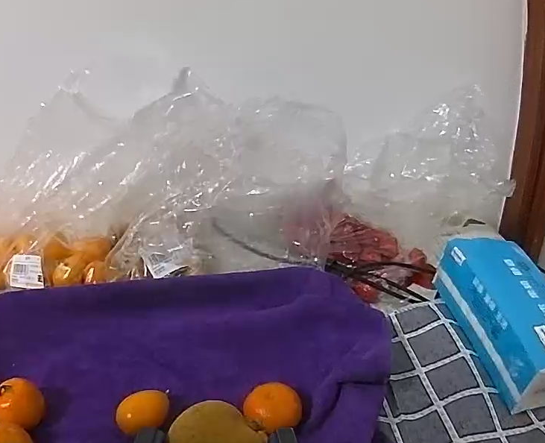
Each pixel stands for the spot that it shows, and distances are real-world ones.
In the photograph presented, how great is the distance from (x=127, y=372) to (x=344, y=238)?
0.252 metres

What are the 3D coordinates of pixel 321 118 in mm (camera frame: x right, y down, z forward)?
(40, -83, 362)

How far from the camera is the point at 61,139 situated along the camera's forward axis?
434 mm

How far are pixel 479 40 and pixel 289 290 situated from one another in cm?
41.6

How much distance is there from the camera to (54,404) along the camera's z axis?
318mm

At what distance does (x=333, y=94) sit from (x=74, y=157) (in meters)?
0.301

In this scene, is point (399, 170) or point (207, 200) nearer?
point (207, 200)

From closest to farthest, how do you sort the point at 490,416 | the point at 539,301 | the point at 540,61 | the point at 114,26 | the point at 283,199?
1. the point at 490,416
2. the point at 539,301
3. the point at 283,199
4. the point at 114,26
5. the point at 540,61

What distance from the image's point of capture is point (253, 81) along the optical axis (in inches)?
20.22

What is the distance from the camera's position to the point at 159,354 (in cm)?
37.0

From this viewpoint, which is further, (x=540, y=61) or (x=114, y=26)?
(x=540, y=61)

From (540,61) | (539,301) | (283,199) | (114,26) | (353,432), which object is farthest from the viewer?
(540,61)

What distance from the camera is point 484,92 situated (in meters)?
0.558

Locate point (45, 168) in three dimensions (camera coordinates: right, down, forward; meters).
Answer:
(-0.237, -0.065, 0.447)

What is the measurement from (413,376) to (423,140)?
27.3cm

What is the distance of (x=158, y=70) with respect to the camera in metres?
0.488

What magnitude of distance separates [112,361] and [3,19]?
40.0 centimetres

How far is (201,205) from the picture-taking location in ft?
1.392

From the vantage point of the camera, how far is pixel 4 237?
1.534 feet

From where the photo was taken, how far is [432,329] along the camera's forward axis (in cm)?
38.3

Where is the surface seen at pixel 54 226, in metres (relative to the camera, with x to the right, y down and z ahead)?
(-0.233, -0.002, 0.460)

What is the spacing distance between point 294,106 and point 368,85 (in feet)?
0.723

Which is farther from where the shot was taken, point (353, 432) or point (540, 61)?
point (540, 61)
